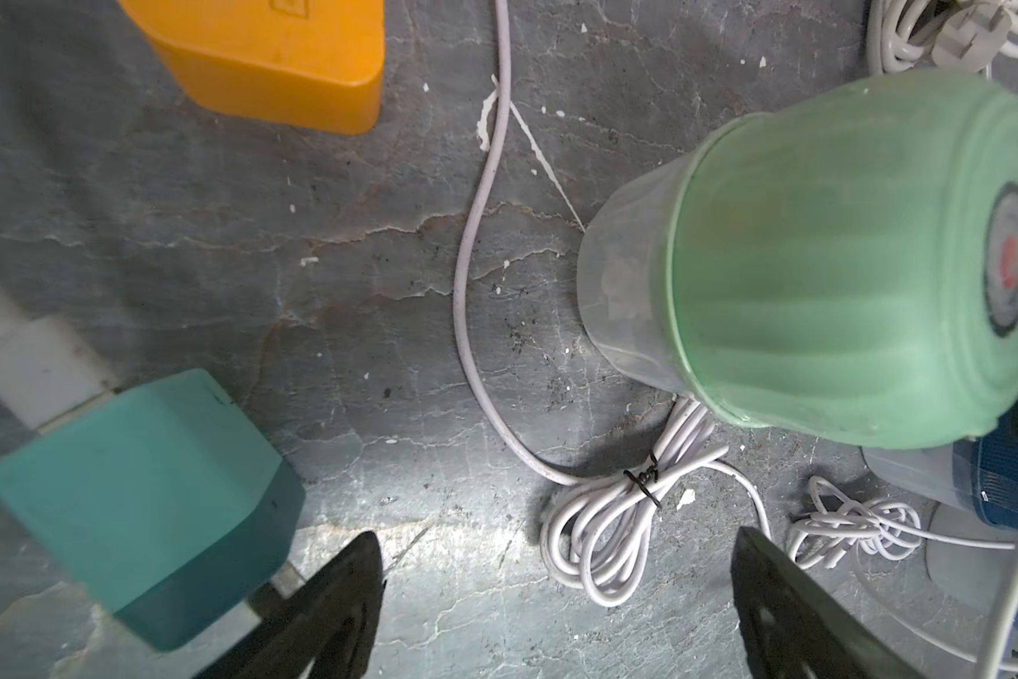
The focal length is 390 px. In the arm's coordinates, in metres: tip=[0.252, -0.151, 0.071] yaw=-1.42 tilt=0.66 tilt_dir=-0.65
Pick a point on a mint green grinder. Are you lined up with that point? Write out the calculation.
Mint green grinder: at (814, 276)
Spot straight below the gripper: (481, 476)
Offset right in the image ≈ 0.036 m
Offset up in the image ≈ 0.061 m
Image right, in the arm's axes = (cos(yaw), sin(yaw)) = (cos(-1.42), sin(-1.42)) = (0.150, -0.989)
Image up, in the arm's axes = (-sin(yaw), cos(yaw)) = (0.989, 0.150)
Move = offset right × image right + offset up × image up = 0.036 × (0.150, -0.989) + 0.061 × (0.989, 0.150) = (0.066, -0.026) m
Target = tip + move = (0.252, -0.151) + (0.066, -0.026) = (0.318, -0.177) m
Length of the move = √(0.066² + (-0.026)²) = 0.071 m
Lined up (within 0.02 m)? 0.071 ≥ 0.02, so no
